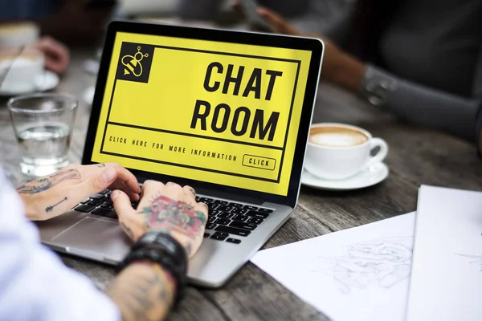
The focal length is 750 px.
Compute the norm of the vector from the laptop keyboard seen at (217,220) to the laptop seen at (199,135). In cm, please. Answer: 13.1 cm
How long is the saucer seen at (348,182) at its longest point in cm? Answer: 11.6 cm
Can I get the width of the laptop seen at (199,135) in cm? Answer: 31.8 cm
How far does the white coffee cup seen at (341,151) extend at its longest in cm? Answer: 10.8 cm
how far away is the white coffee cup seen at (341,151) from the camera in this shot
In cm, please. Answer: 97.2 cm
